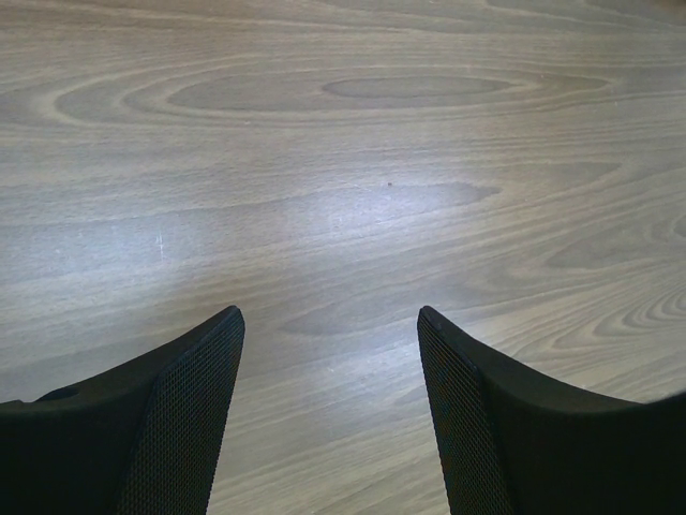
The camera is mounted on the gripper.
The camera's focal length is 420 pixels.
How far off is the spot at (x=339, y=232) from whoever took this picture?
27.5 cm
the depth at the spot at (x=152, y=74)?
24.0 cm
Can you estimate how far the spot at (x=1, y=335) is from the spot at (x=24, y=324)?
1.1 cm
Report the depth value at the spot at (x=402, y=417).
28.8 cm
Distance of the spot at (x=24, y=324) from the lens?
21.6 cm
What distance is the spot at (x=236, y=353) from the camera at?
13.9 cm
